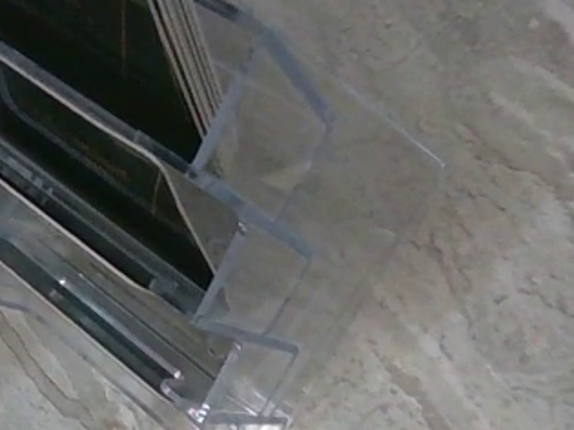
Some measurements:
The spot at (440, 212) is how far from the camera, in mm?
182 mm
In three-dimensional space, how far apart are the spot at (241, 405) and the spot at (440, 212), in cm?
7.8 cm
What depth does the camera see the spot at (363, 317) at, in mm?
187 mm
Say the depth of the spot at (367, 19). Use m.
0.198 m
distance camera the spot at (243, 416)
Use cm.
20.0 cm
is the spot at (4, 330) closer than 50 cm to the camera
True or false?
true
